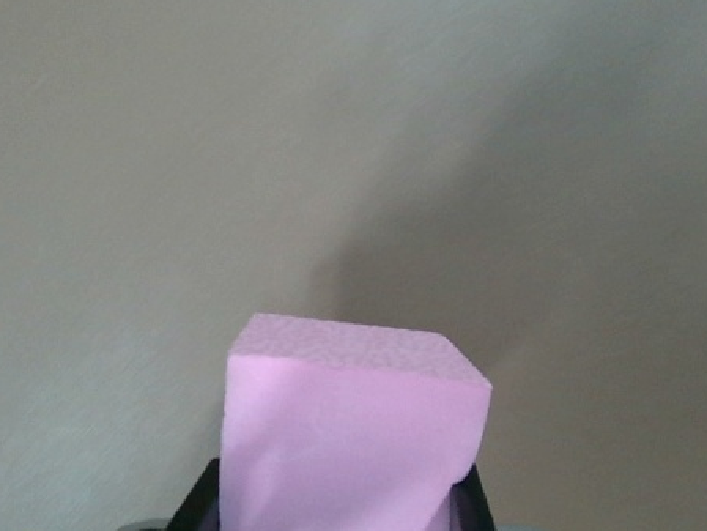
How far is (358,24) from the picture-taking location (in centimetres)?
25.1

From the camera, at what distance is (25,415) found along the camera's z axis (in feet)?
0.816

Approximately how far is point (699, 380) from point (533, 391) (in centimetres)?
7.8

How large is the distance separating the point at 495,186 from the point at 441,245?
0.110ft

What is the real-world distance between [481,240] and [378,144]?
5.9 cm

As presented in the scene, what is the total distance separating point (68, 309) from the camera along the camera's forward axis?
248mm

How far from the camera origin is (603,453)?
10.35 inches

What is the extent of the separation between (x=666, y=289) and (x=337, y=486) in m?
0.196

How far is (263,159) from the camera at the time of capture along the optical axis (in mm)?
250

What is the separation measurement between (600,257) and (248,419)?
0.188 metres

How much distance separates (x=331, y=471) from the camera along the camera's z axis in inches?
5.15

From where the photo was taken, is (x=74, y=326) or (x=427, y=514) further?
(x=74, y=326)

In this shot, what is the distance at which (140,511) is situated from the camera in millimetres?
253

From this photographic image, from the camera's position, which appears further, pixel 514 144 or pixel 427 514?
pixel 514 144

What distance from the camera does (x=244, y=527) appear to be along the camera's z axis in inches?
5.17

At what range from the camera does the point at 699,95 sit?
0.853 ft

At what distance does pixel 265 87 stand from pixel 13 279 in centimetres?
12.6

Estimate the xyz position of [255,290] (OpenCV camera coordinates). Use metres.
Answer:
(-0.040, 0.010, 0.252)

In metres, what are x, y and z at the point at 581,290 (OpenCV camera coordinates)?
(0.099, 0.011, 0.260)

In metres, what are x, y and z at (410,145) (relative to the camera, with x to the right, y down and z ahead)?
(0.024, -0.049, 0.254)

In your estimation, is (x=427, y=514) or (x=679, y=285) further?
(x=679, y=285)
